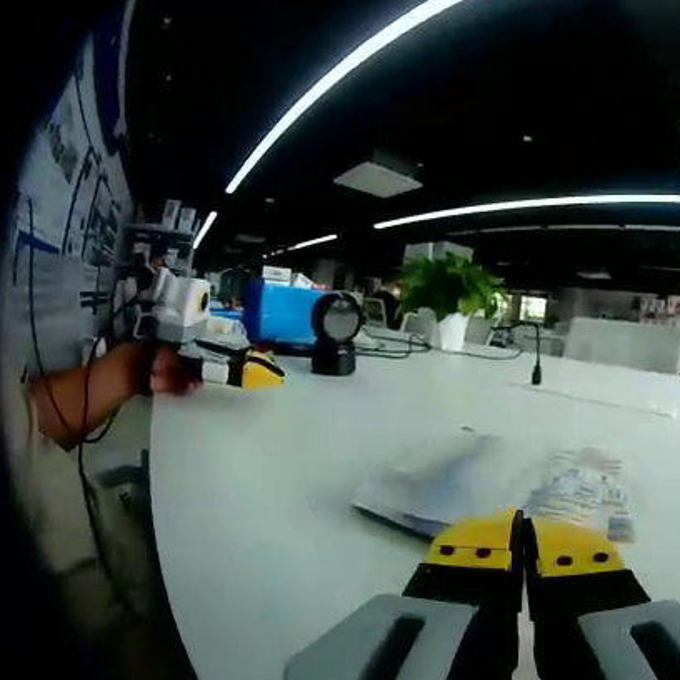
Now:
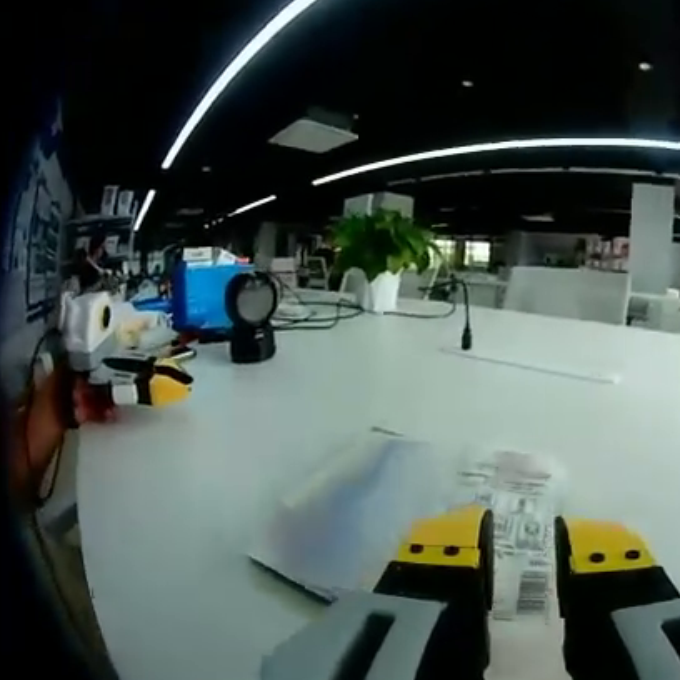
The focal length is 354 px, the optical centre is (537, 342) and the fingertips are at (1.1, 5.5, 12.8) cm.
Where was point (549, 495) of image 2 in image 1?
[607, 504]
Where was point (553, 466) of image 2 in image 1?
[612, 480]
